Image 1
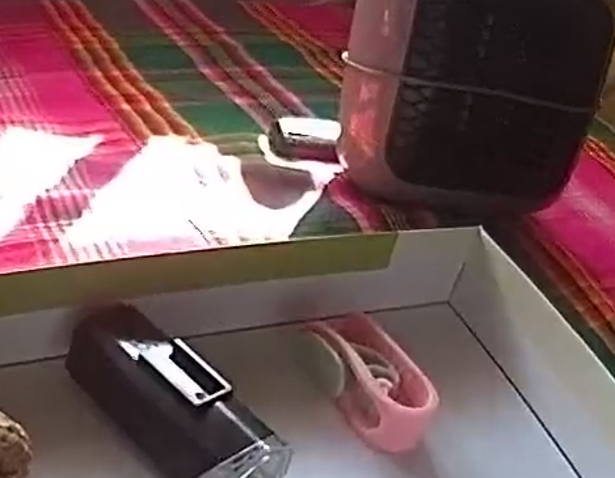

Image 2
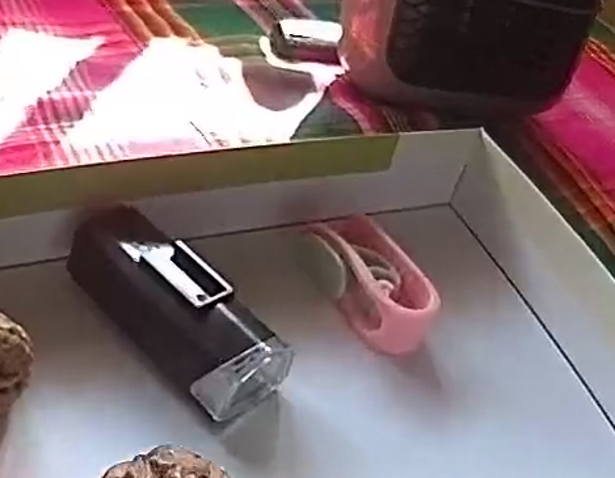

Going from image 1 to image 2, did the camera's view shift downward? Yes
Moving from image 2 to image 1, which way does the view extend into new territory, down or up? Up
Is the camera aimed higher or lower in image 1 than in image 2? Higher
